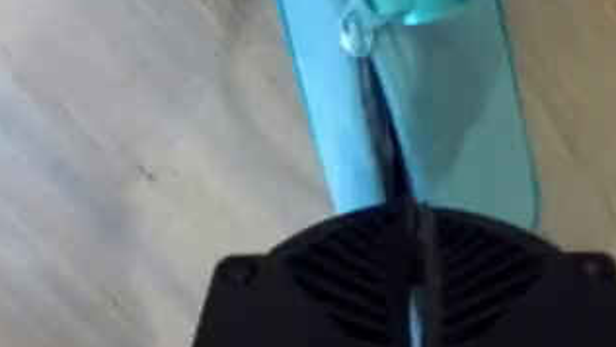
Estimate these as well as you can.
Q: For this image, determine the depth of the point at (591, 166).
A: It's 30.6cm away.
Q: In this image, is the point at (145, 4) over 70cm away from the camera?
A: No.
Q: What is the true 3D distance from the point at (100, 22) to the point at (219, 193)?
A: Close to 9.0cm.
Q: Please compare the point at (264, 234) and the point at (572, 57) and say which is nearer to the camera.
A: Going with the point at (572, 57).
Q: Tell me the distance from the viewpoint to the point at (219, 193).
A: Depth: 34.1cm.
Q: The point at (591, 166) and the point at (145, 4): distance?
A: ~20.5cm
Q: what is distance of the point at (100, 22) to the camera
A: That's 31.8cm.
